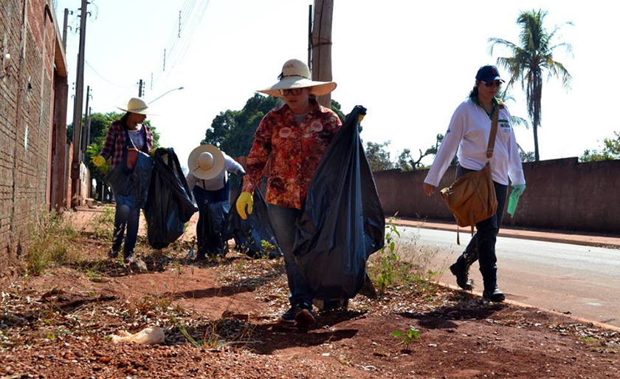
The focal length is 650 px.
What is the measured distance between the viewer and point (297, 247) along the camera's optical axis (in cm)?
430

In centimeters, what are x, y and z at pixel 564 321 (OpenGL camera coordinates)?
(168, -87, -429)

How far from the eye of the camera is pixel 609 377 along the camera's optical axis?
310 centimetres

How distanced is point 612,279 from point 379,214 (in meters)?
4.11

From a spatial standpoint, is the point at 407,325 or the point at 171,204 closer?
the point at 407,325

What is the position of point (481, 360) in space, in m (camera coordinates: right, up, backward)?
(0.88, -0.87, -3.33)

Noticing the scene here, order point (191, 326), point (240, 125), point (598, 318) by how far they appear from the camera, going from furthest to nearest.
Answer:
point (240, 125)
point (598, 318)
point (191, 326)

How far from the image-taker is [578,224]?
57.3ft

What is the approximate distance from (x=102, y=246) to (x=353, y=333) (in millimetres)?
5605

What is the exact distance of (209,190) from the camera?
329 inches

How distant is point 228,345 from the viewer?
3.46 metres

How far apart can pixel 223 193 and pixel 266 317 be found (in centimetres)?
398

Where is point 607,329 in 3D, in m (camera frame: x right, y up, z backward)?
(1.85, -0.87, -4.05)

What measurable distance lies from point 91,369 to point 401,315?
2443 millimetres

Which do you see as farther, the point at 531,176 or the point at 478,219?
the point at 531,176

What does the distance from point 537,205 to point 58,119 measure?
43.8 feet

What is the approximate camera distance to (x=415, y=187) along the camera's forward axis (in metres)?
26.3

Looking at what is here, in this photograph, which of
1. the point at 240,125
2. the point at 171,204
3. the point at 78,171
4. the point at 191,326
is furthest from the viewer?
the point at 240,125

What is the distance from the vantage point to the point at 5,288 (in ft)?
14.9

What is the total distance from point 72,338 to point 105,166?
4.78 m

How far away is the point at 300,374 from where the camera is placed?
2.88 m

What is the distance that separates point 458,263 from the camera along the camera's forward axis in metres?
5.52

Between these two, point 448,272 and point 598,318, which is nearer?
point 598,318
